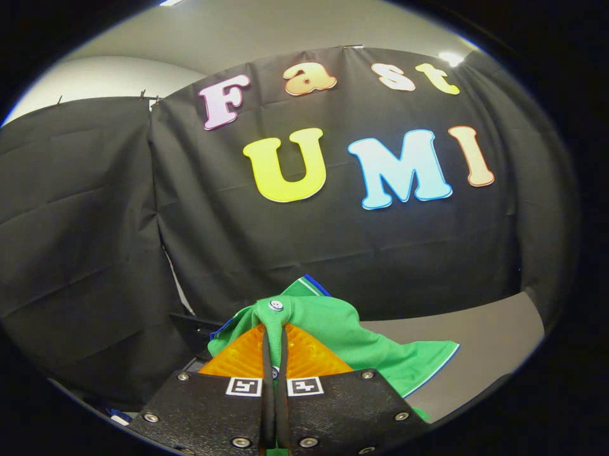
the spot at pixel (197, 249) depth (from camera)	82.0 cm
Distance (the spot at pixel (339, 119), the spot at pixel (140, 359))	149.6 cm
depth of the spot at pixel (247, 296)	86.0 cm
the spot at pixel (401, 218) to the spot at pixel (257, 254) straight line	59.3 cm
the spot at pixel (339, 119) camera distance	72.2 cm
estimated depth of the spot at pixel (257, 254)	83.1 cm
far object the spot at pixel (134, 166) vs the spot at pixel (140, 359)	the spot at pixel (134, 166)
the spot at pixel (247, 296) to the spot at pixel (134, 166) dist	91.4 cm
